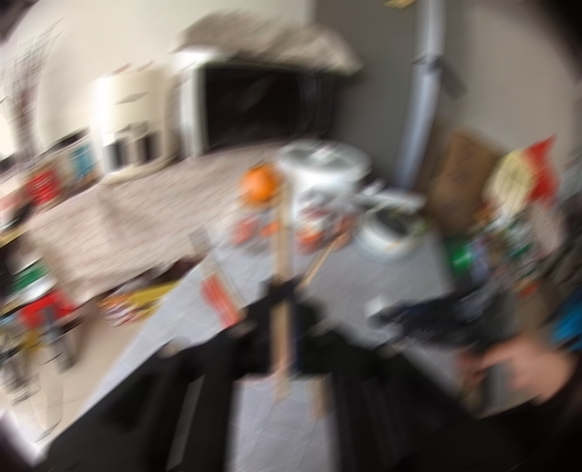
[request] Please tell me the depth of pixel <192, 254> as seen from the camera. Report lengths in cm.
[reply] 63.6
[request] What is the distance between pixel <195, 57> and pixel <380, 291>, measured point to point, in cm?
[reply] 71.7
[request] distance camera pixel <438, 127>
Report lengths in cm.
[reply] 83.3
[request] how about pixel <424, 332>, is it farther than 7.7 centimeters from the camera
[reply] Yep.
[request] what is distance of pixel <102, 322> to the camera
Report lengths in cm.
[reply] 53.0
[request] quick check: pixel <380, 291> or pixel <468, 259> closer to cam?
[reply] pixel <468, 259>
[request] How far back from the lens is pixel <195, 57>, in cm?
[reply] 41.0
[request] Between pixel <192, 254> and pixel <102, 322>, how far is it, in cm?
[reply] 43.6
